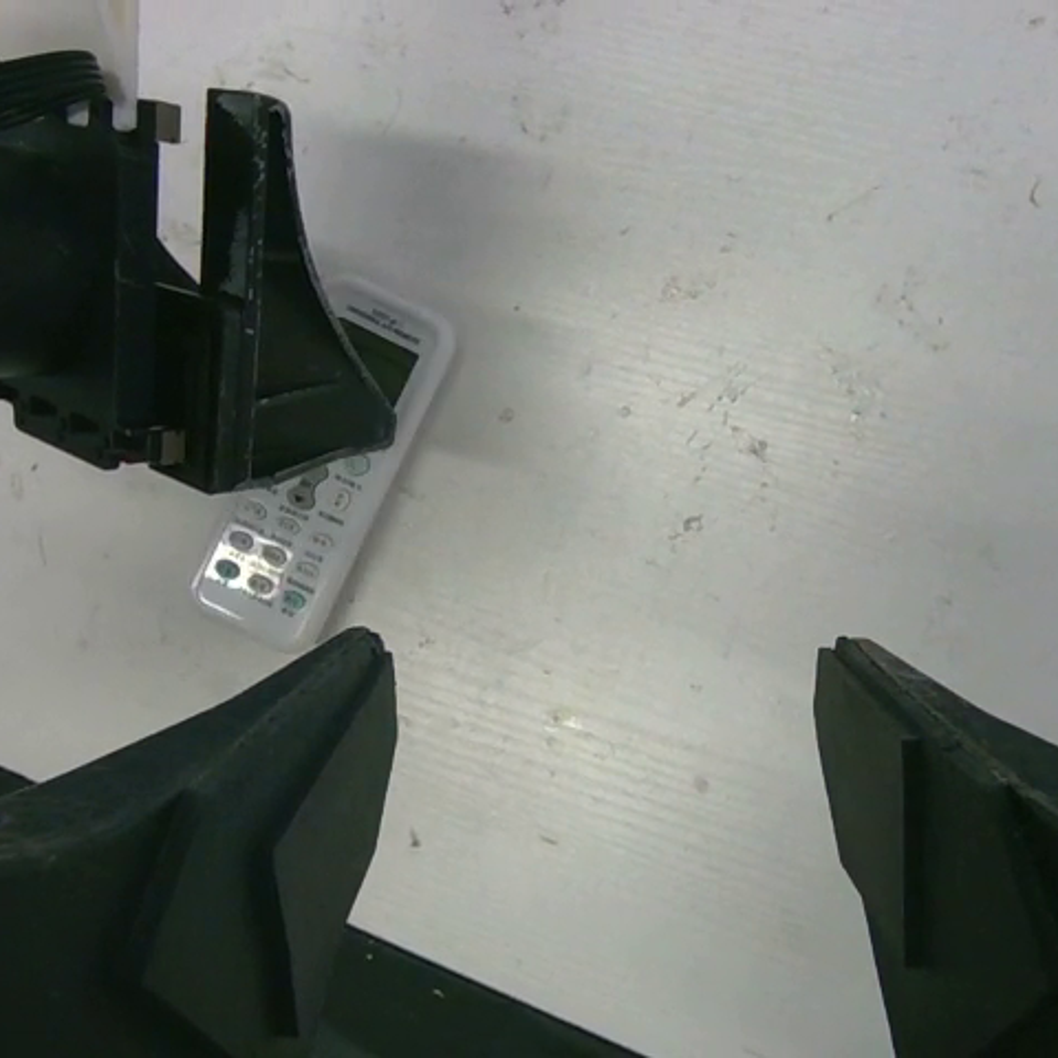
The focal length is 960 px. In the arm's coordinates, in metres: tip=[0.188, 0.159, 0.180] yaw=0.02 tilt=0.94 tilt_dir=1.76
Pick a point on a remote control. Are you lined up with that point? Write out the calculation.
Remote control: pixel (294, 530)
Going straight down, the gripper lands at: (729, 608)
Offset right in the picture ≈ -0.155 m
Offset up in the picture ≈ 0.027 m
Picture right, in the arm's axes = (cos(yaw), sin(yaw)) = (cos(0.02), sin(0.02)) = (1.000, 0.020)
Picture up, in the arm's axes = (-sin(yaw), cos(yaw)) = (-0.020, 1.000)
Move = offset right × picture right + offset up × picture up = -0.155 × (1.000, 0.020) + 0.027 × (-0.020, 1.000) = (-0.156, 0.024) m
Goal = tip + move = (0.188, 0.159) + (-0.156, 0.024) = (0.032, 0.183) m
Length of the move = √((-0.156)² + 0.024²) = 0.158 m
Lined up (within 0.02 m)? 0.158 ≥ 0.02, so no
